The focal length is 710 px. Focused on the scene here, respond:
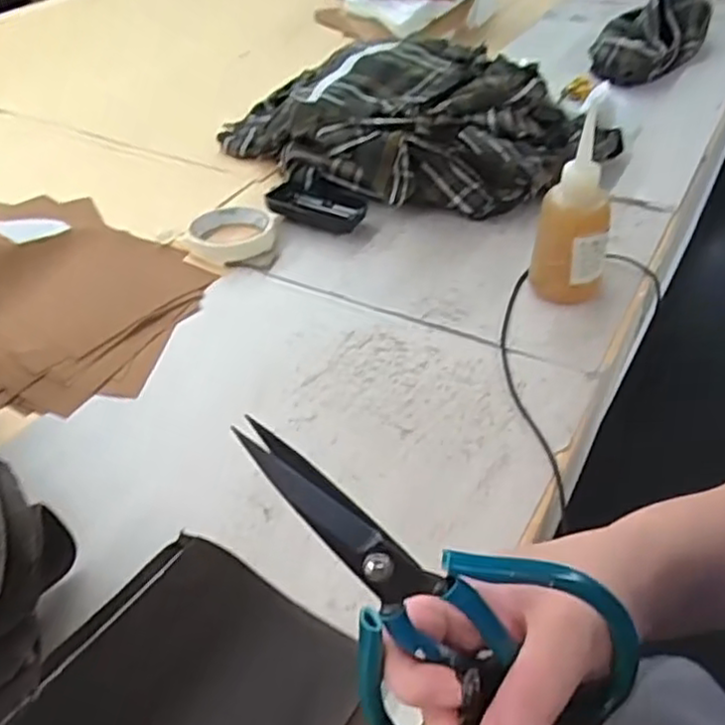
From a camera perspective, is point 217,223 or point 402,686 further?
point 217,223

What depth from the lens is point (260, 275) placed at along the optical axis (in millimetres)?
688

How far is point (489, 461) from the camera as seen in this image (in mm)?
508

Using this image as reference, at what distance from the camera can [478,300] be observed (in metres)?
0.656

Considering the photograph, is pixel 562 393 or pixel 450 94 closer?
pixel 562 393

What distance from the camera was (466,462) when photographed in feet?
1.670

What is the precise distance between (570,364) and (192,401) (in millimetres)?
307

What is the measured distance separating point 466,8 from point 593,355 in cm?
93.0

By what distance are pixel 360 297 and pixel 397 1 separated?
772 millimetres

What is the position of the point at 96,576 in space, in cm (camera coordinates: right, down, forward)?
(-17.6, 14.2, 47.1)

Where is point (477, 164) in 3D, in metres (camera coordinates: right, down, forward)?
(0.120, -0.207, 0.742)

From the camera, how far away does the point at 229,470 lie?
50.4 cm

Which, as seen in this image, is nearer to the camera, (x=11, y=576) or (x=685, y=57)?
(x=11, y=576)

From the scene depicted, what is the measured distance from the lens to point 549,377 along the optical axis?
1.862 feet

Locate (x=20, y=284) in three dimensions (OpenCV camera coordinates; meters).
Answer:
(-0.307, -0.070, 0.637)

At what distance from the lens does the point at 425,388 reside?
0.567 meters

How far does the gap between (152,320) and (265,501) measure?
232mm

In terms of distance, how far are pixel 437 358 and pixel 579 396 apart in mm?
118

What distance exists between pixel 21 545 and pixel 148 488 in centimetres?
17.7

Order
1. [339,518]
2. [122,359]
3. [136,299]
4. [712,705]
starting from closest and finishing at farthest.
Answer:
[339,518], [712,705], [122,359], [136,299]

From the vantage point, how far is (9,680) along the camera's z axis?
1.087ft

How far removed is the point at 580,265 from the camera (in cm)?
61.3

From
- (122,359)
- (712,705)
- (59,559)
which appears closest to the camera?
(59,559)
